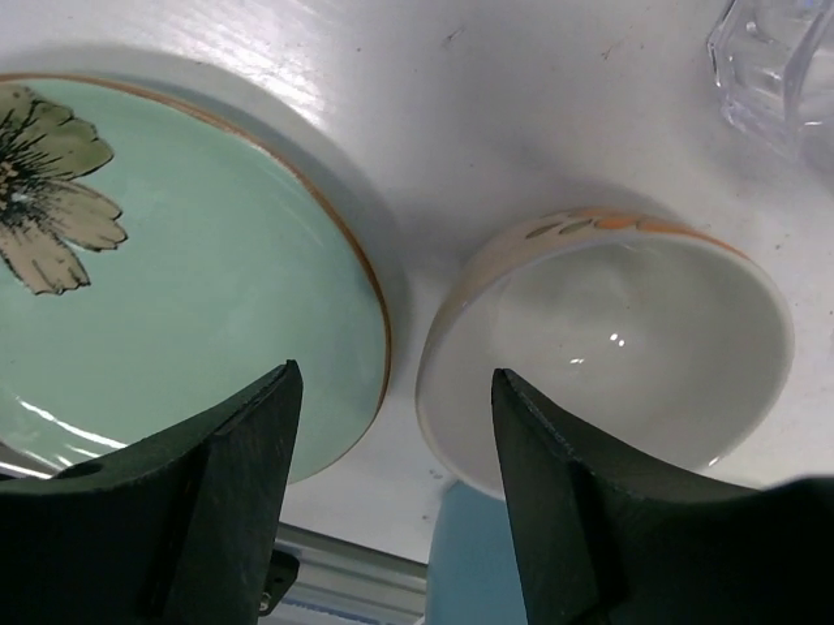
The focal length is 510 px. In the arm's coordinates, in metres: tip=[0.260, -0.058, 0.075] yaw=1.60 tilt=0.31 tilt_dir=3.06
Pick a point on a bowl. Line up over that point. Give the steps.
Bowl: pixel (641, 322)
Going straight down, the gripper lands at: (396, 267)
Error right in the image ≈ 0.106 m
Error up in the image ≈ -0.026 m
Image right, in the arm's axes = (cos(yaw), sin(yaw)) = (cos(1.60), sin(1.60)) = (-0.029, 1.000)
Image up, in the arm's axes = (-sin(yaw), cos(yaw)) = (-1.000, -0.029)
Move = error right × image right + error up × image up = 0.106 × (-0.029, 1.000) + (-0.026) × (-1.000, -0.029) = (0.023, 0.107) m
New position = tip + move = (0.260, -0.058) + (0.023, 0.107) = (0.283, 0.049) m
Length of the move = √(0.023² + 0.107²) = 0.109 m
Lined up to begin with (within 0.02 m)? 0.109 ≥ 0.02, so no
